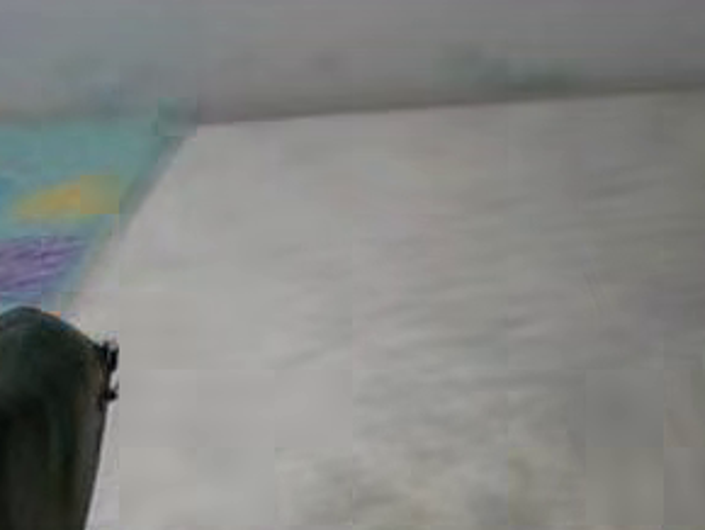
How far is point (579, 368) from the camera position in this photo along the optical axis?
2.565 feet

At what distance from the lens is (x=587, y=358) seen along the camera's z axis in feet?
2.59

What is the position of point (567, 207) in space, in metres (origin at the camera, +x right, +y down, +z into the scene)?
(0.221, -0.057, 1.023)

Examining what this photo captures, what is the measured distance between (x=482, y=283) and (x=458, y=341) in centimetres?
9.6

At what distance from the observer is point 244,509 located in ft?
2.22

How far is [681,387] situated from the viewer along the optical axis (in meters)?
0.75

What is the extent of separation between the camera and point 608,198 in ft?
3.38

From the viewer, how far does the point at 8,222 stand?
1138 millimetres

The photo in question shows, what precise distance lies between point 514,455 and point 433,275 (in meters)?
0.27

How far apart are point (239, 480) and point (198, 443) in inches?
2.32

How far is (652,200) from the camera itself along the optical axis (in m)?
1.01

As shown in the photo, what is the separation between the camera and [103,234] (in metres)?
1.08

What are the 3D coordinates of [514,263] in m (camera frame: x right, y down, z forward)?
(0.152, 0.000, 0.934)

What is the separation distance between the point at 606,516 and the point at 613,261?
0.34 meters

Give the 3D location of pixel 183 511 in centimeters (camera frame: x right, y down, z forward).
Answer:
(-11.7, 17.2, 68.1)

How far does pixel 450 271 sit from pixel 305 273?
0.14 metres

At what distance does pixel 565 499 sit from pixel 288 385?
251mm

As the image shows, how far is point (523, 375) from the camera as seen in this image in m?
0.78
